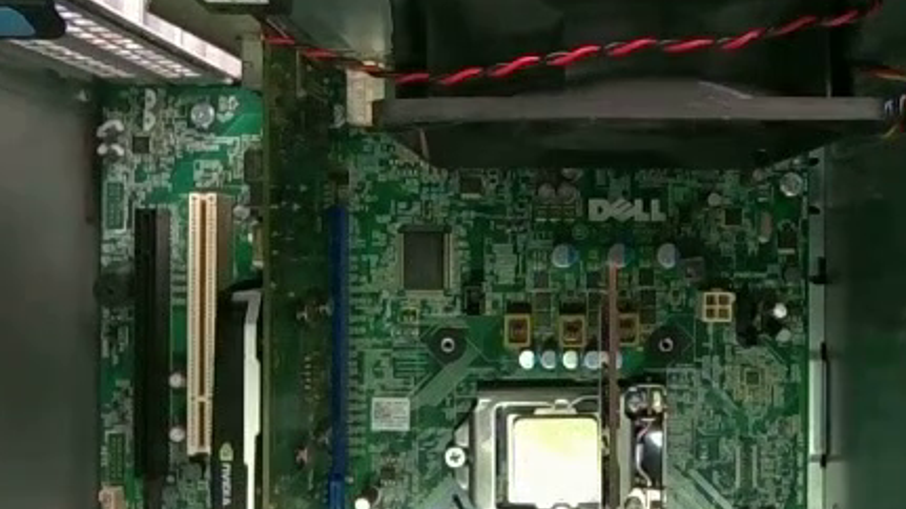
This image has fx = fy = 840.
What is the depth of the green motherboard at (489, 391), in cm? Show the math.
True size ~ 24.3 cm
Edge pixels: (101, 391), (806, 391)
Apparent size = 806 - 101 = 705 px
Depth = focal length * true size / apparent size = 840 * 24.3 / 705 = 29.0 cm
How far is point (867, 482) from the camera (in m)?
0.26
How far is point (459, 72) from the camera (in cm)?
14.4
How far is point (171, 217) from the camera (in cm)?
28.4
